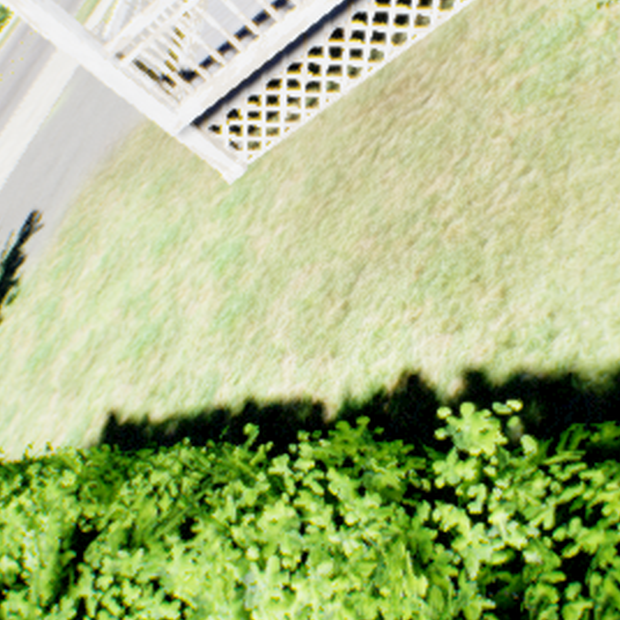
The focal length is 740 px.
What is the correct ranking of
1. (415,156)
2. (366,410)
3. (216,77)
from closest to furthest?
(366,410) < (415,156) < (216,77)

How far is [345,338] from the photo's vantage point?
5817 mm

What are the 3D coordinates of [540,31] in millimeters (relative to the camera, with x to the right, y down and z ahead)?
(1990, -2410, 5963)

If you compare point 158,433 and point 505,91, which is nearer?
point 505,91

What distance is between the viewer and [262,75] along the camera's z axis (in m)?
7.73

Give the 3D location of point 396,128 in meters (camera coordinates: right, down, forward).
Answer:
(0.84, -1.75, 6.80)

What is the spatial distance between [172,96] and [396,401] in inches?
198

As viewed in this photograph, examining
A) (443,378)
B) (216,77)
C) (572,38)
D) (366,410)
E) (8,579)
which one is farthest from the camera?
(216,77)

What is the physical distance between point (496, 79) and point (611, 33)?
1056 mm

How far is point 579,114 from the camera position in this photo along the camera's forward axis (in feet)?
16.9

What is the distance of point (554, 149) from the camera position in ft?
17.0

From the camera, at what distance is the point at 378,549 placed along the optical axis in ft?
8.14

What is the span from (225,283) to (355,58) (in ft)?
9.68

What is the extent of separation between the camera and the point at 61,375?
30.4 feet

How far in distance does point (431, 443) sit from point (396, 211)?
2.20 m

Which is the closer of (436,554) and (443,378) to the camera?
(436,554)

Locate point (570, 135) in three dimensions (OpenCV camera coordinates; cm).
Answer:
(191, -129, 512)

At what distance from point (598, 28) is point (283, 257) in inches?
135

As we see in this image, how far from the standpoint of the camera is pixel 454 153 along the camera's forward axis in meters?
5.98

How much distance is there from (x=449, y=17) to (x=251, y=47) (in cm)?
207

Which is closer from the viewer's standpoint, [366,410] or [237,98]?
[366,410]

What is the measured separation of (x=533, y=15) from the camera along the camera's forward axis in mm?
6149

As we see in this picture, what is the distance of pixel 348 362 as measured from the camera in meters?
5.67
